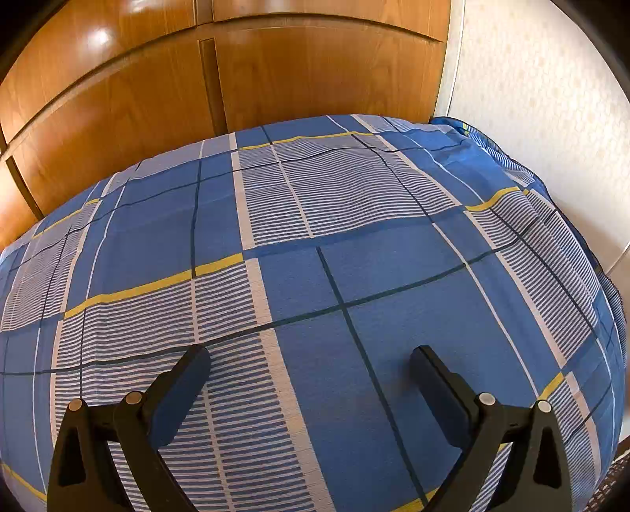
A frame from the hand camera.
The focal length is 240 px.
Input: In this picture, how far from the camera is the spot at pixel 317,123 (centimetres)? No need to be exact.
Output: 27 cm
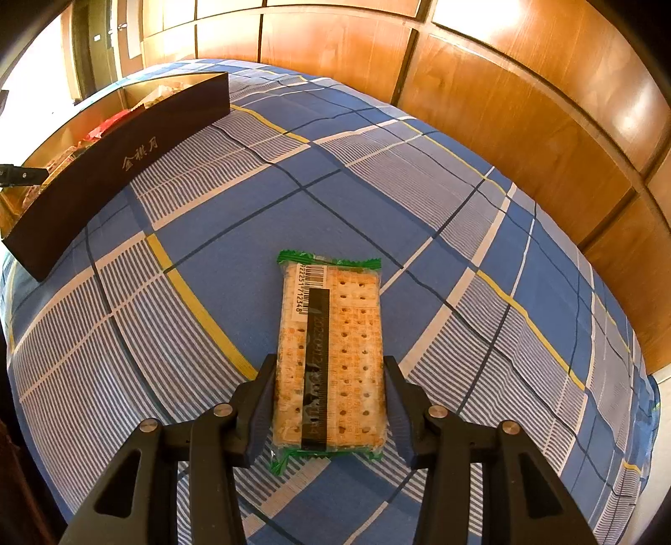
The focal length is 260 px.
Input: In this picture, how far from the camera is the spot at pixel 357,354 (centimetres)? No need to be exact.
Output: 11 cm
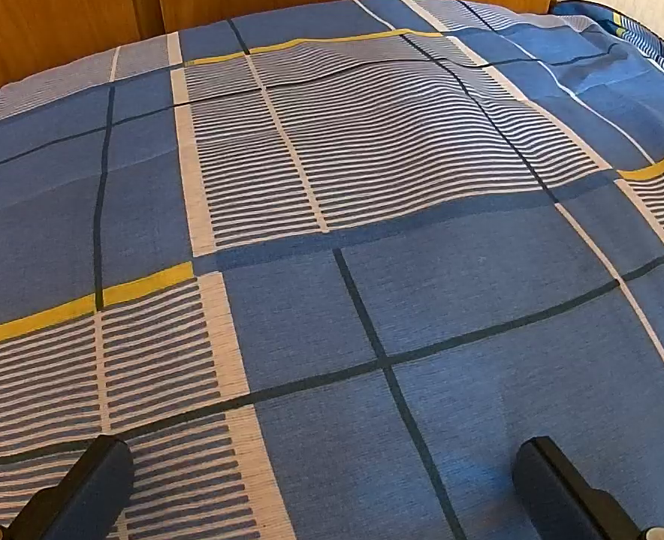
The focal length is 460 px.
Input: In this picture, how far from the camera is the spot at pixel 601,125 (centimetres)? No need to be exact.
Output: 20 cm
